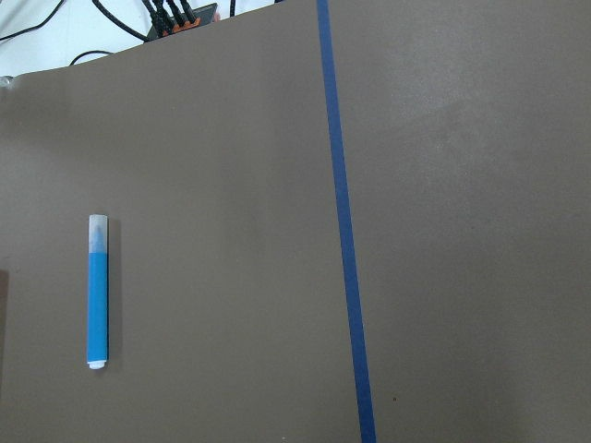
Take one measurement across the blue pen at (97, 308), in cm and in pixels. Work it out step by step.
Physical size ≈ 13.3 cm
Opposite edges: (97, 215), (97, 368)
Size in the image = 368 − 215 = 153 px
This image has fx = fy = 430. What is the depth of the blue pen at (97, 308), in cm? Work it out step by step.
Distance = focal length × physical size ÷ size in the image = 430 × 13.3 ÷ 153 = 37.4 cm
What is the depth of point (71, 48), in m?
0.611
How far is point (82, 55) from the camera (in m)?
0.599
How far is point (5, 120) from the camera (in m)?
0.465
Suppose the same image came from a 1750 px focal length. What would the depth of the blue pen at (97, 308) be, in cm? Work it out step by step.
Distance = focal length × physical size ÷ size in the image = 1750 × 13.3 ÷ 153 = 152.1 cm
